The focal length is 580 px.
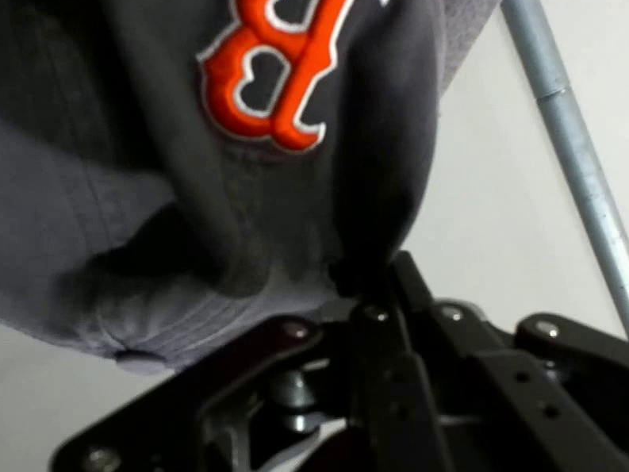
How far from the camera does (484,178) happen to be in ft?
2.222

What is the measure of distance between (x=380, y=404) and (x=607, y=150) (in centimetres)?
60.5

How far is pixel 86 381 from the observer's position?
94.7 centimetres

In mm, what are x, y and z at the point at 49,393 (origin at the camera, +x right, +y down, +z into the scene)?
(-460, 274, 982)

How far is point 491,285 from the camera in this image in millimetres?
717

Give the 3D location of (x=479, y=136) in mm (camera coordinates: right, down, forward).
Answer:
(183, -110, 661)

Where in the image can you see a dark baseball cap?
(102, 190)

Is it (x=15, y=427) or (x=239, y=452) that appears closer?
(x=239, y=452)

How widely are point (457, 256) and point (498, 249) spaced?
0.047 m

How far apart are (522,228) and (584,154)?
173 mm

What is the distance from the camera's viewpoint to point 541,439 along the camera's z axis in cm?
8.4

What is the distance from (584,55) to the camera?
0.585 meters

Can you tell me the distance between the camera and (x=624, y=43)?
0.574m

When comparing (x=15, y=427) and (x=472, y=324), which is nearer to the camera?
(x=472, y=324)

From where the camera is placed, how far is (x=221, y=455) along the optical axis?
0.102 m

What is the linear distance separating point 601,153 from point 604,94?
0.060 meters

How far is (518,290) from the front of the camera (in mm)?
711

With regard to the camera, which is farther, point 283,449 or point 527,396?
point 283,449
